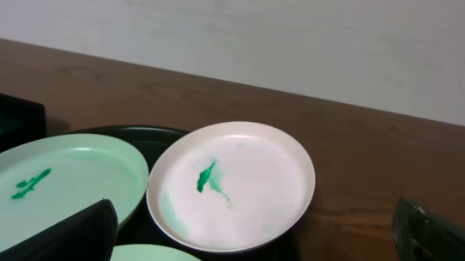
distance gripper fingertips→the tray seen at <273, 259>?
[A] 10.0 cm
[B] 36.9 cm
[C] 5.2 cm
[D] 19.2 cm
D

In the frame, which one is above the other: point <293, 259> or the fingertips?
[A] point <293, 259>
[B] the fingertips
B

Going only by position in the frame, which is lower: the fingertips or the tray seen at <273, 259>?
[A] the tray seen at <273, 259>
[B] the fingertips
A

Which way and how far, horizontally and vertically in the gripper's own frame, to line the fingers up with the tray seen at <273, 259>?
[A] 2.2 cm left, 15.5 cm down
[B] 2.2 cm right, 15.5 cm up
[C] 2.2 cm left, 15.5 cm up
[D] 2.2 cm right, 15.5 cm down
D

